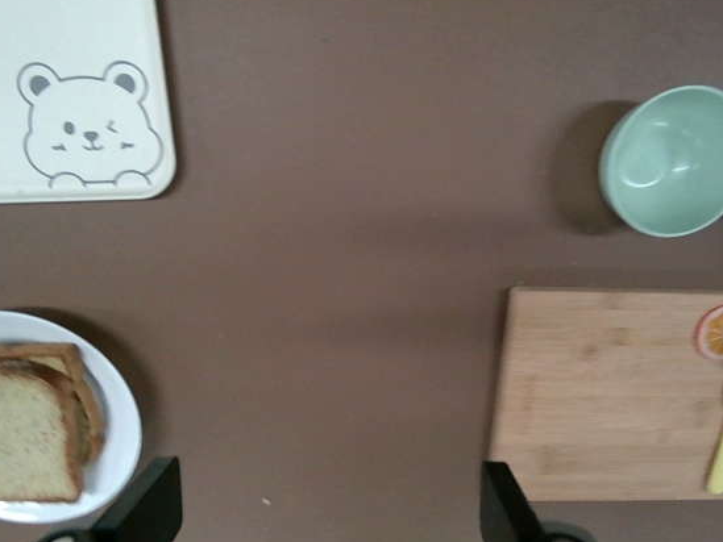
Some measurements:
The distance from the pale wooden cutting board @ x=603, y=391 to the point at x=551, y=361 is 6.8cm.
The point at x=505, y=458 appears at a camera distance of 52.4cm.
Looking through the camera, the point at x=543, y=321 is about 48.5cm away.
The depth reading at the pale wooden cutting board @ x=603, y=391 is 50.6cm.
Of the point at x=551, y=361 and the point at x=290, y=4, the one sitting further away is the point at x=551, y=361.
